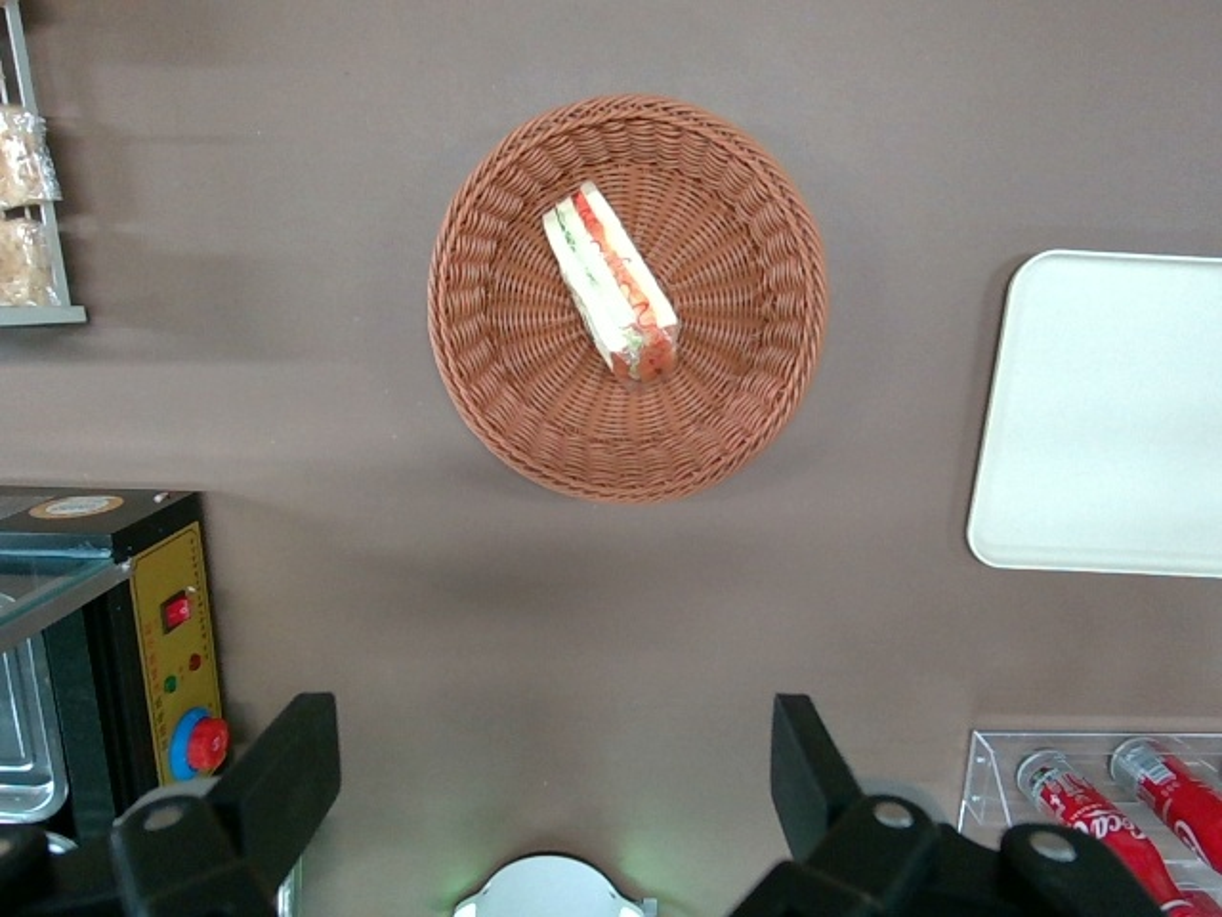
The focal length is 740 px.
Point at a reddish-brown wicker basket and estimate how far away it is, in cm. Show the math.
Position in the image: (722, 230)
Edge pixels: (627, 96), (627, 501)
Apparent span = 501 - 96 = 405 px
True span: about 29.1 cm
Depth = focal length * true span / apparent span = 740 * 29.1 / 405 = 53.2 cm
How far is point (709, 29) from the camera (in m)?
0.546
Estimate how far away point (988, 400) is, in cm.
61.2
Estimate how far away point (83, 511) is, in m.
0.569
